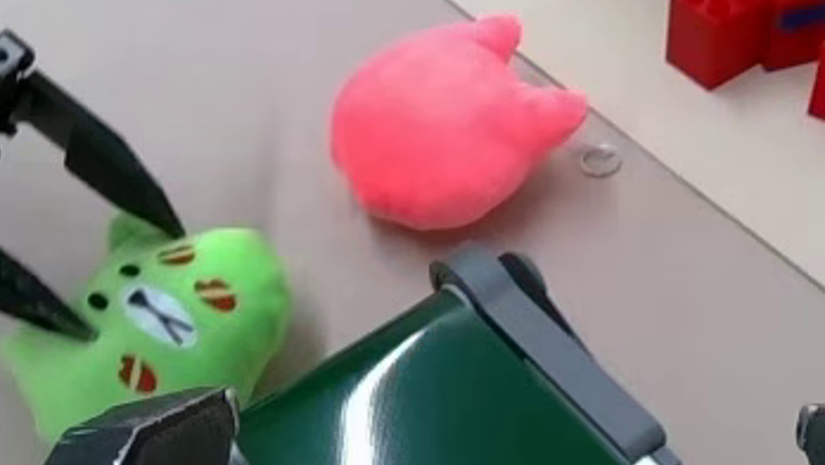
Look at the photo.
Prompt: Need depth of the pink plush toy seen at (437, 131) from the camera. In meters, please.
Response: 0.355 meters

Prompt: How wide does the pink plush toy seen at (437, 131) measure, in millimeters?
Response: 78 millimeters

